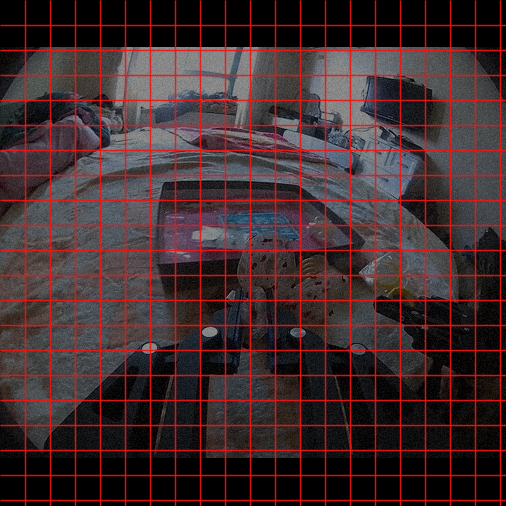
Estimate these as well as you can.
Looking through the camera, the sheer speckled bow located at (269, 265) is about 13.1 centimetres away.
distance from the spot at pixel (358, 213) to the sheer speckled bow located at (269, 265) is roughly 44.6 centimetres
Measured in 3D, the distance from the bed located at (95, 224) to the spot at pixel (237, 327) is 32.7 centimetres.
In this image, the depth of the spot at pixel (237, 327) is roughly 8.1 centimetres.
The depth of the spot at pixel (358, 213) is 46.4 centimetres.
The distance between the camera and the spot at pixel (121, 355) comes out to 11.6 centimetres.
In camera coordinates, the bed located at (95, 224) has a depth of 25.6 centimetres.
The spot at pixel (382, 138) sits 135.2 centimetres from the camera.
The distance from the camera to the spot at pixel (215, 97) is 223.4 centimetres.
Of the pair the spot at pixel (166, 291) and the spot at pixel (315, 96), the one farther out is the spot at pixel (315, 96).
